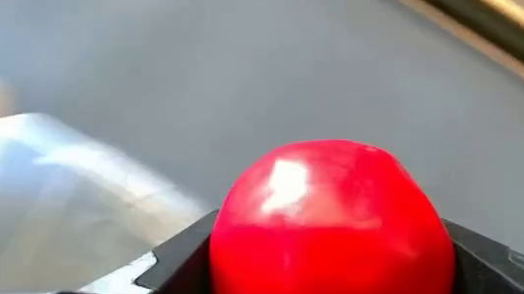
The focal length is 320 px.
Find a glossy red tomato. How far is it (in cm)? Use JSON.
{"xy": [333, 263], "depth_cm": 6.1}
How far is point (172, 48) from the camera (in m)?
0.270
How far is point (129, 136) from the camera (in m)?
0.266
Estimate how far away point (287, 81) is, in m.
0.273
